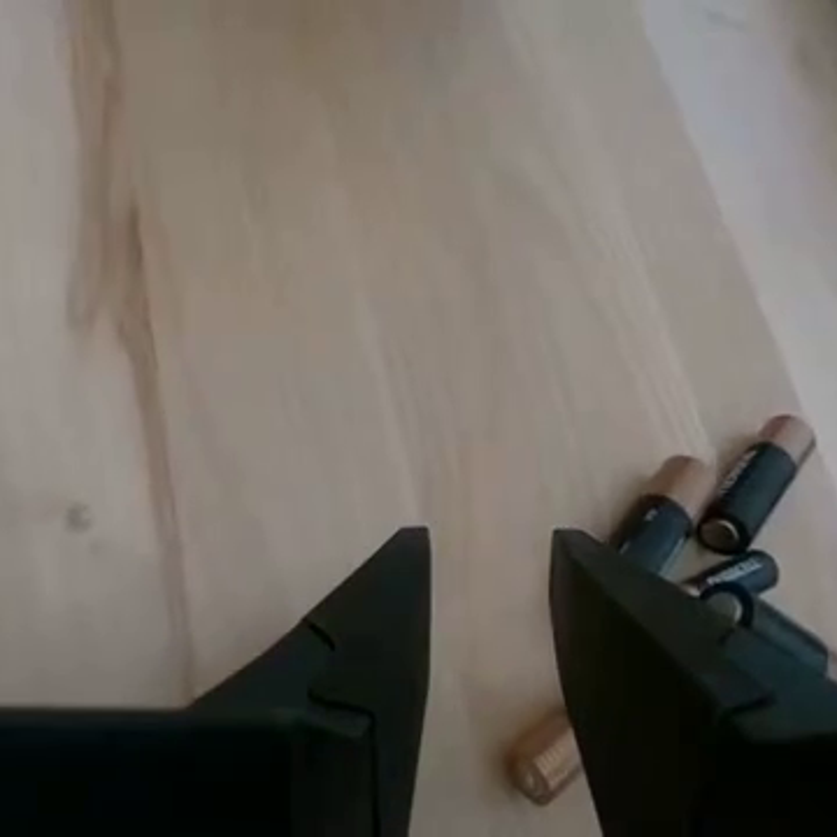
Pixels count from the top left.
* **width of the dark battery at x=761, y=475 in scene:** 1.3 cm
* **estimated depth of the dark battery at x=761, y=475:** 18.4 cm
